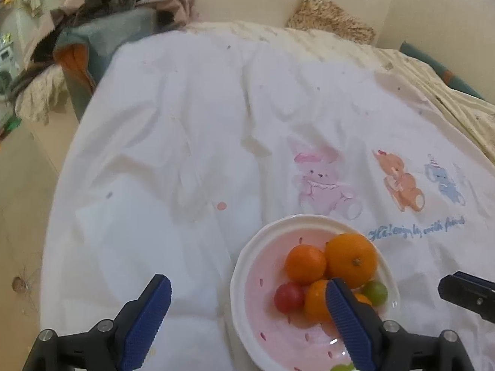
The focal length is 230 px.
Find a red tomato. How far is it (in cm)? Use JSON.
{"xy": [287, 297], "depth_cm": 21.2}
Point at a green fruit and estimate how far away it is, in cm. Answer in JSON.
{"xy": [375, 292], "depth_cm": 22.0}
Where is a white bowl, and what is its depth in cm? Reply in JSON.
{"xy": [246, 247], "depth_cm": 23.2}
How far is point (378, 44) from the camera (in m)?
1.142
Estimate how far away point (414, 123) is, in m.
0.484
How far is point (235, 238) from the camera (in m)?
0.247
